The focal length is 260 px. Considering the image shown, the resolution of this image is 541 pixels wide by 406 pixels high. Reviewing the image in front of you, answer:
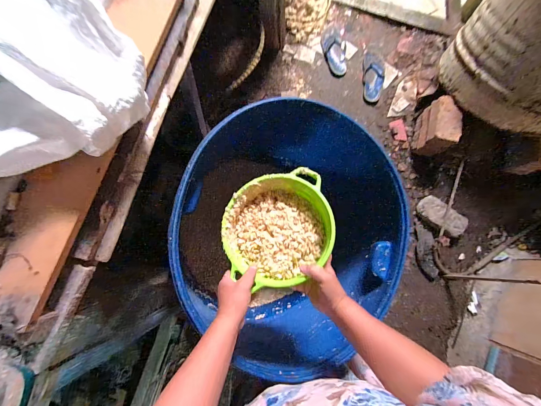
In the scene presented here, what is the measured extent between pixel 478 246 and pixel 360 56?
3.668 ft

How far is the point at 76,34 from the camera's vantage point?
13.46 inches

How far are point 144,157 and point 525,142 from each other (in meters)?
1.473

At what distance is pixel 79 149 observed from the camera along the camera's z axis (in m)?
0.381

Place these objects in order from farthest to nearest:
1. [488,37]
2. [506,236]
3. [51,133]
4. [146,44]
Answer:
[506,236]
[488,37]
[146,44]
[51,133]

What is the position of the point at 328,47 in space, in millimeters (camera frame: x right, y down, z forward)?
(299, -806, 1366)

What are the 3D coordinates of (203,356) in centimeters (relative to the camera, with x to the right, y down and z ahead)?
(-9.5, 21.7, 37.2)

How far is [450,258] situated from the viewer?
1.203 m

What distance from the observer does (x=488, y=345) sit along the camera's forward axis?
1142mm

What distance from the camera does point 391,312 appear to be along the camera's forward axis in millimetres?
1161

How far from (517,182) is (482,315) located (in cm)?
63.9

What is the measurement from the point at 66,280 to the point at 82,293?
0.103ft

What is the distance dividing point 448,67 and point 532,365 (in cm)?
119.7

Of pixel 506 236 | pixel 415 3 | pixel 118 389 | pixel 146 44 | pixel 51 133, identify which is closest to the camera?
pixel 51 133

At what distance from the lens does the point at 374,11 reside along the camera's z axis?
54.72 inches

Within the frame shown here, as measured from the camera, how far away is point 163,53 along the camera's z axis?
1.552 ft

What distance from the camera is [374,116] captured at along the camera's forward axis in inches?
52.75

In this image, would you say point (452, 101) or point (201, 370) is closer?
point (201, 370)

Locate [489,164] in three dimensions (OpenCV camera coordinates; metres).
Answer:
(1.026, -0.180, 1.236)

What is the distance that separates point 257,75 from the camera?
122.1 cm

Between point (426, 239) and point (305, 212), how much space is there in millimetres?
932

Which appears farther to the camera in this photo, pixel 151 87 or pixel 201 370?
pixel 151 87

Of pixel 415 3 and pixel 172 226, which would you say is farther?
pixel 415 3
